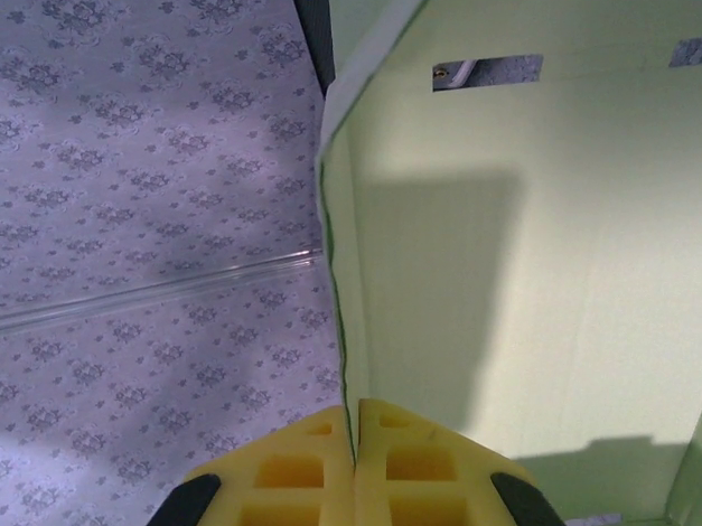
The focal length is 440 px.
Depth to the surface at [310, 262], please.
85.7 cm

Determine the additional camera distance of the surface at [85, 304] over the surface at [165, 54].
31.5 cm

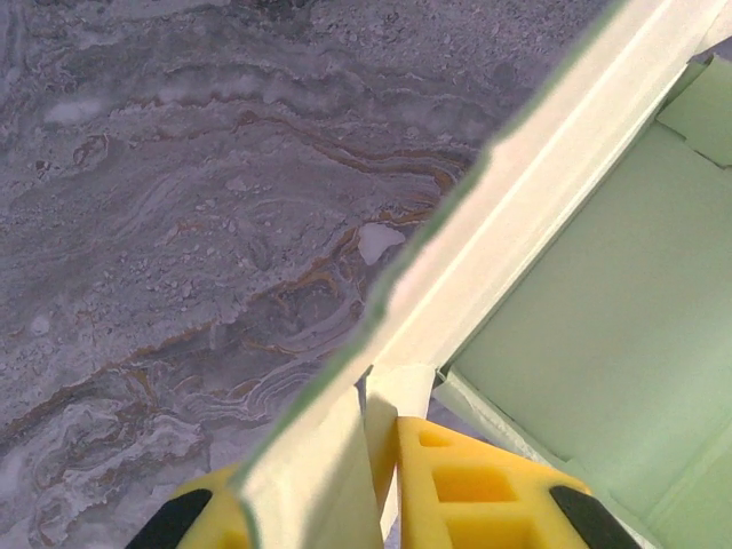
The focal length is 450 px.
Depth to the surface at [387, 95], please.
21.5 cm

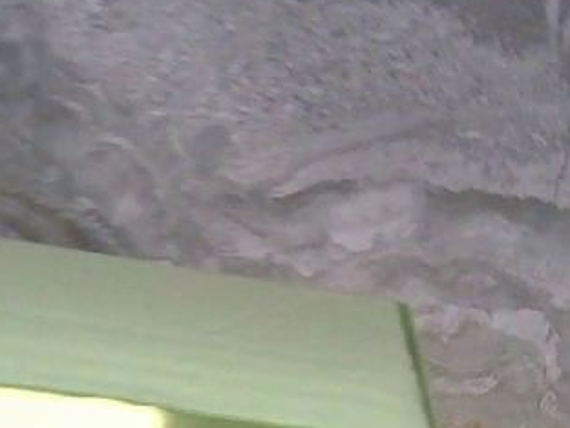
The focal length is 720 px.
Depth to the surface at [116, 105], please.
20.8 cm

